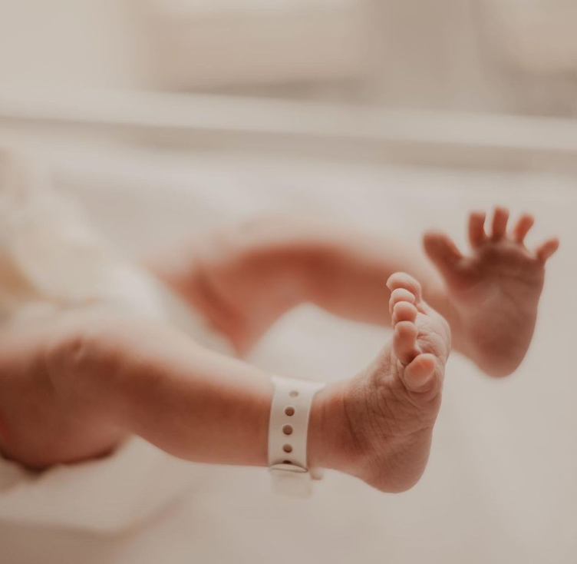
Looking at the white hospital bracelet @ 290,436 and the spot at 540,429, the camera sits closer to the white hospital bracelet @ 290,436.
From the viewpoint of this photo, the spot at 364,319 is 45 centimetres away.
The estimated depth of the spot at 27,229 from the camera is 48 centimetres.
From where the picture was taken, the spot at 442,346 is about 36 centimetres away.
